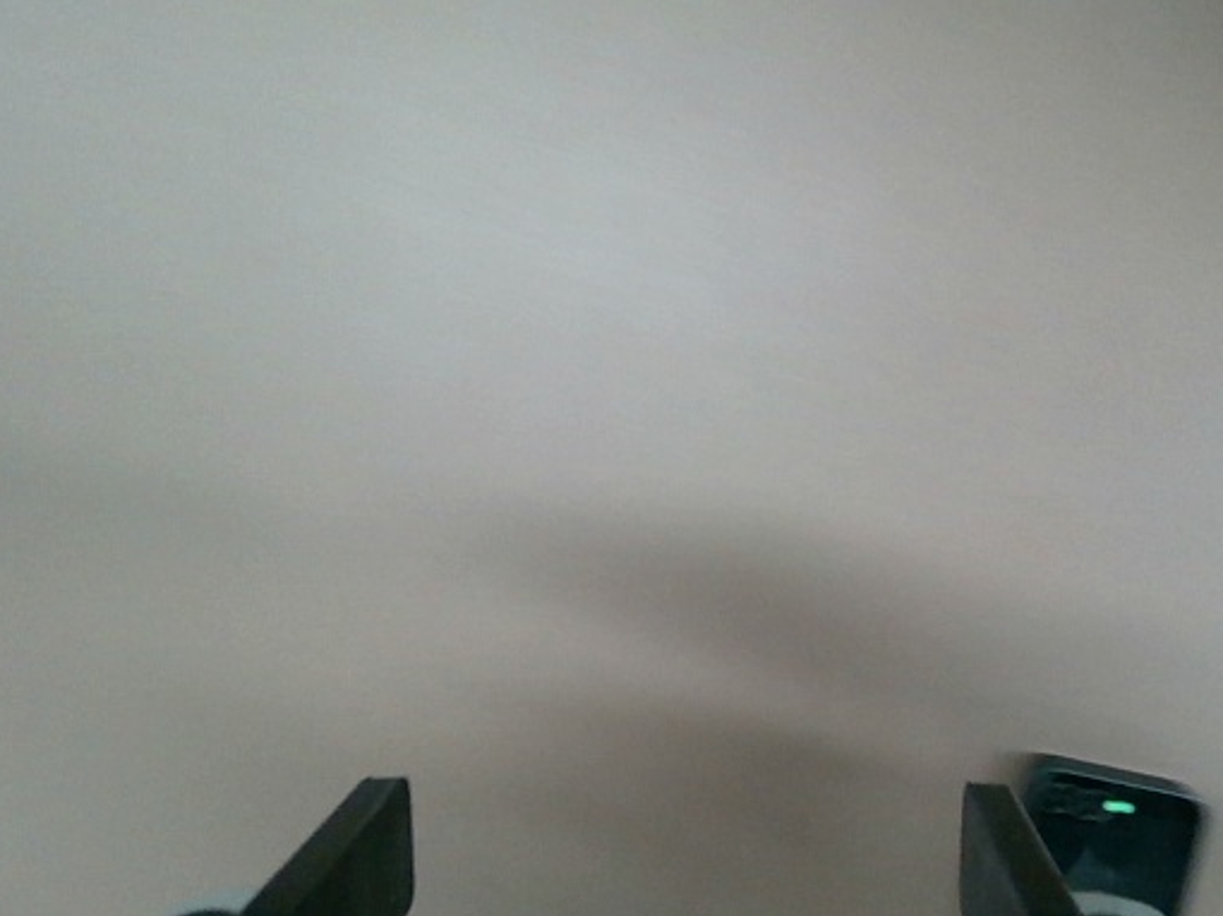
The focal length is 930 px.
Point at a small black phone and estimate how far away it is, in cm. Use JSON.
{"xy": [1116, 828], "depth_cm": 35.2}
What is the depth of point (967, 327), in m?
0.35
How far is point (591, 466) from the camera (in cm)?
35.4
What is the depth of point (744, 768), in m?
0.36
